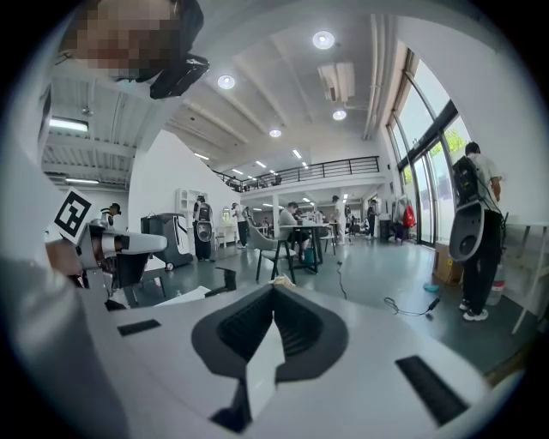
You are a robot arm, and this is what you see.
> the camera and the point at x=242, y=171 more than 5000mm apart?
Yes.
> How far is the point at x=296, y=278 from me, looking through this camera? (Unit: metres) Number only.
1.767
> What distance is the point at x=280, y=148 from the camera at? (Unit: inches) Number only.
256.4
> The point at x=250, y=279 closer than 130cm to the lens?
No.
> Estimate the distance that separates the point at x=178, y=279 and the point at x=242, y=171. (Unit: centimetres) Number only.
790.8
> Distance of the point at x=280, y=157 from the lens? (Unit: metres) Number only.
7.389
